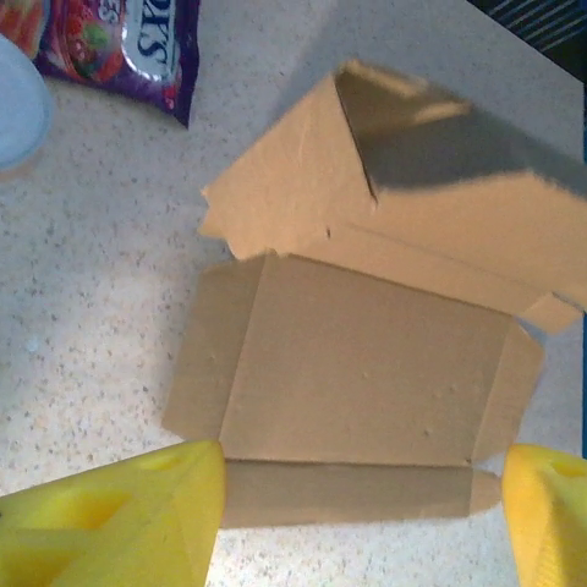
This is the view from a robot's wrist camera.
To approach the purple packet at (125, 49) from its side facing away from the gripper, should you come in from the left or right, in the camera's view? left
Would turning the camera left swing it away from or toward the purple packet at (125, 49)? toward
